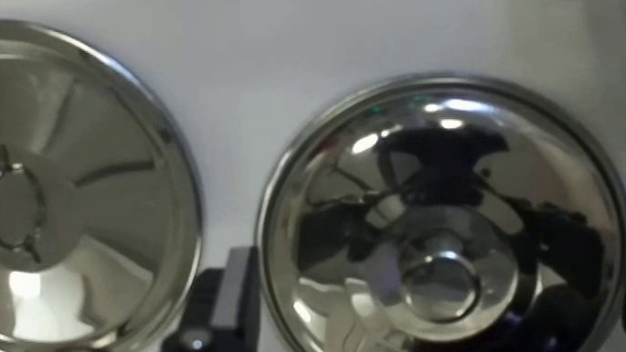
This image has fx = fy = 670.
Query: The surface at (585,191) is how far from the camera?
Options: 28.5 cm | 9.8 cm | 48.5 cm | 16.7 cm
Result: 16.7 cm
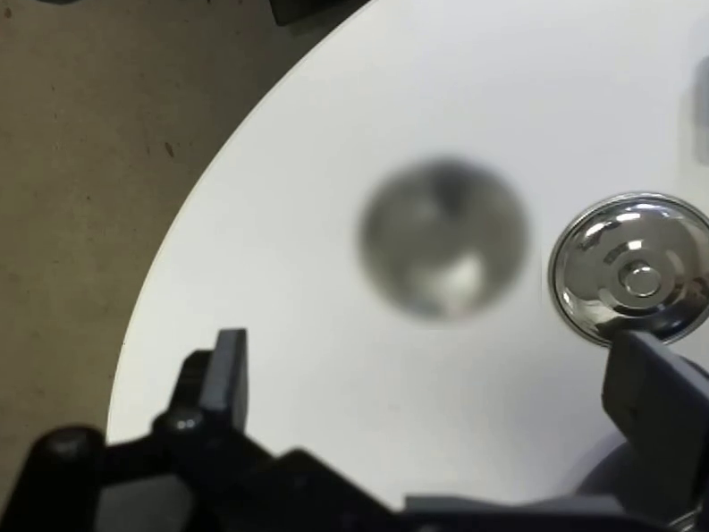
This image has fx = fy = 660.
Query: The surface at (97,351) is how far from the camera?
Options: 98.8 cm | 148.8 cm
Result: 148.8 cm
